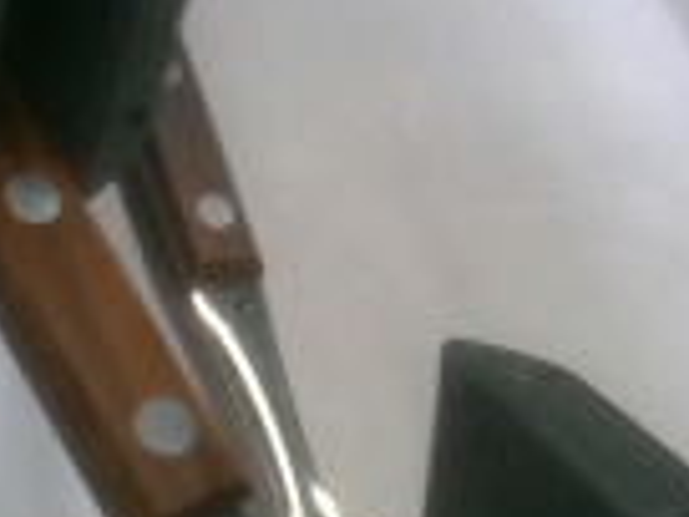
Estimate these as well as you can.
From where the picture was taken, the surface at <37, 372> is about 103 millimetres away.
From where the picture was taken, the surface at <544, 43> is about 243 millimetres away.
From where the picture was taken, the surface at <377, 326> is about 187 millimetres away.
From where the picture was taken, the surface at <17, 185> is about 110 millimetres away.
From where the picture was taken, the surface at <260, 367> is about 171 millimetres away.
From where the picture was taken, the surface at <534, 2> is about 248 millimetres away.
